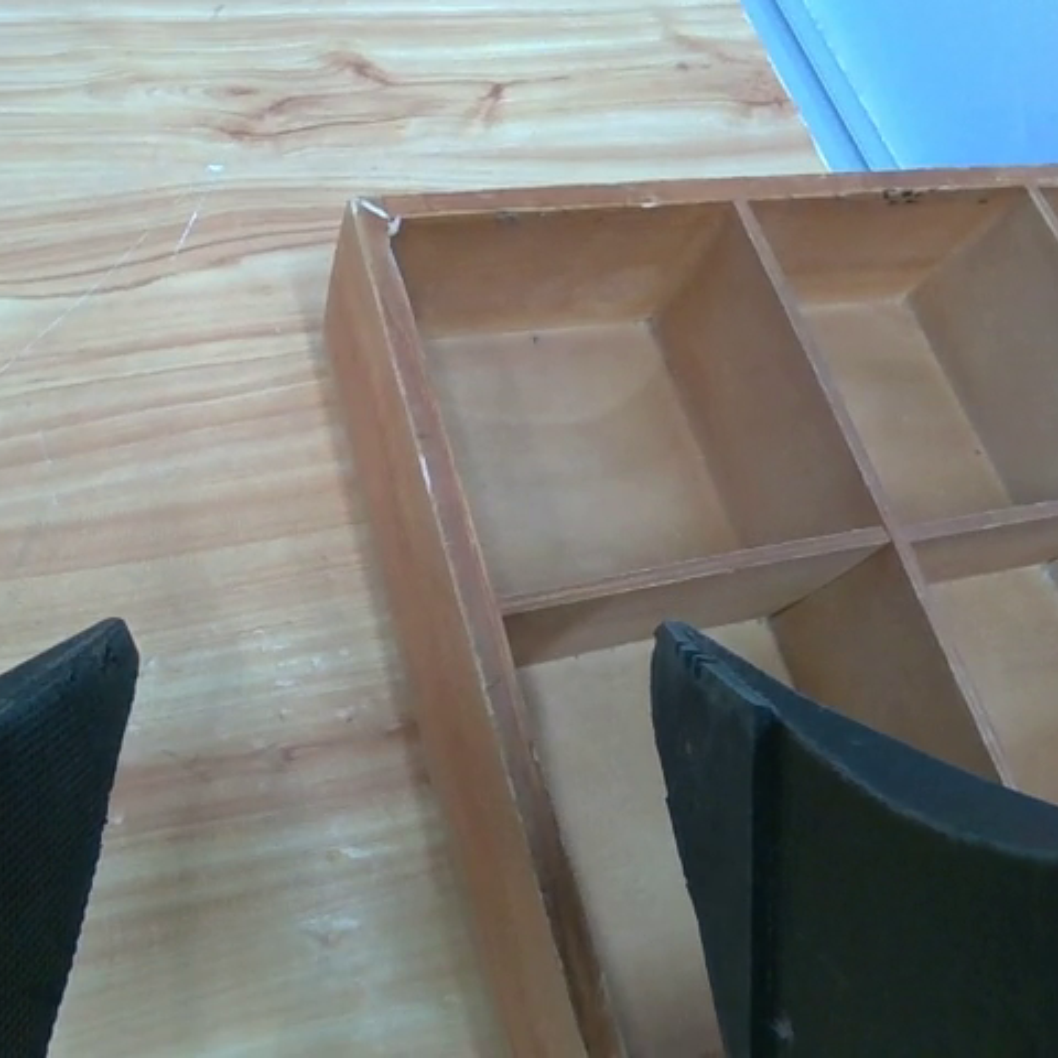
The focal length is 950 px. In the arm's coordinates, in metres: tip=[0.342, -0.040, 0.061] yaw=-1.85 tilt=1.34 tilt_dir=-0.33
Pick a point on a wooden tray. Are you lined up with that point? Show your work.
Wooden tray: pixel (444, 574)
Where the gripper would land, going straight down: (355, 727)
Gap right in the picture ≈ 0.010 m
Gap up in the picture ≈ 0.016 m
Picture right, in the arm's axes = (cos(yaw), sin(yaw)) = (cos(-1.85), sin(-1.85)) = (-0.276, -0.961)
Picture up, in the arm's axes = (-sin(yaw), cos(yaw)) = (0.961, -0.276)
Move = gap right × picture right + gap up × picture up = 0.010 × (-0.276, -0.961) + 0.016 × (0.961, -0.276) = (0.013, -0.014) m
Target = tip + move = (0.342, -0.040) + (0.013, -0.014) = (0.355, -0.054) m
Length of the move = √(0.013² + (-0.014)²) = 0.019 m
Lined up (within 0.02 m)? 0.019 < 0.02, so yes
